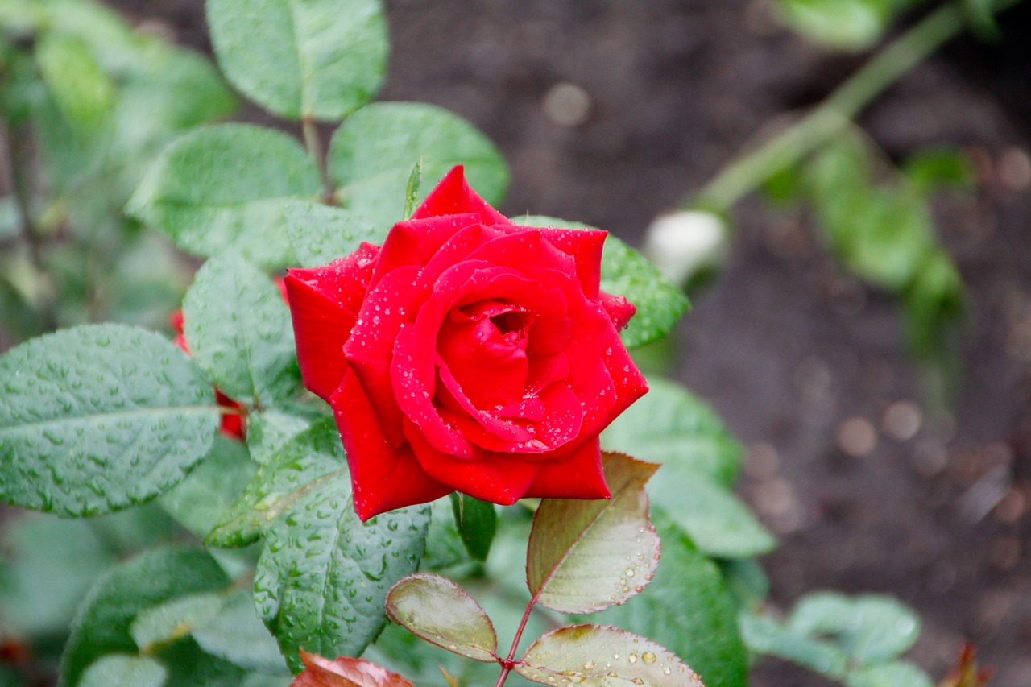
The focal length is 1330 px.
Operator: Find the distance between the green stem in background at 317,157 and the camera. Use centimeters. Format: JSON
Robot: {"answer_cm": 42}
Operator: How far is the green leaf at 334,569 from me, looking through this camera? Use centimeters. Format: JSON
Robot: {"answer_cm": 33}
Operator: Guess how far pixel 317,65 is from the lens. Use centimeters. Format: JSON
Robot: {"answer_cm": 40}
